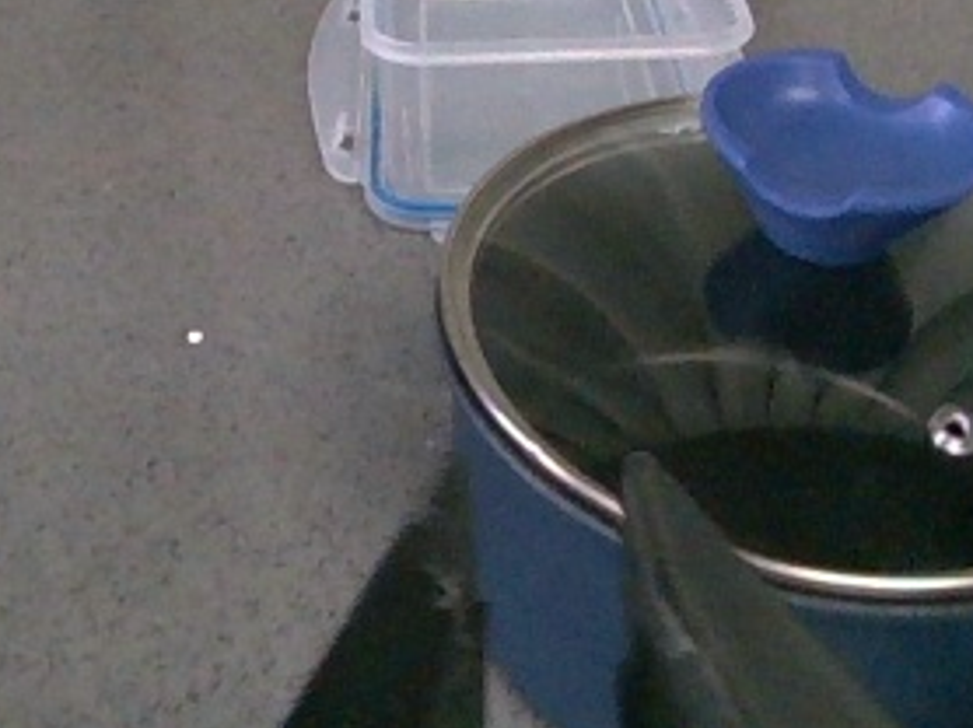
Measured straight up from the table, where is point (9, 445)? About 0mm
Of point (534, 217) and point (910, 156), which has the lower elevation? Point (534, 217)
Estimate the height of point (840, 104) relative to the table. About 134mm
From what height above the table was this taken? About 291mm
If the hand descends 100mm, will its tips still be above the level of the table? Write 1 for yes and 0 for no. 1
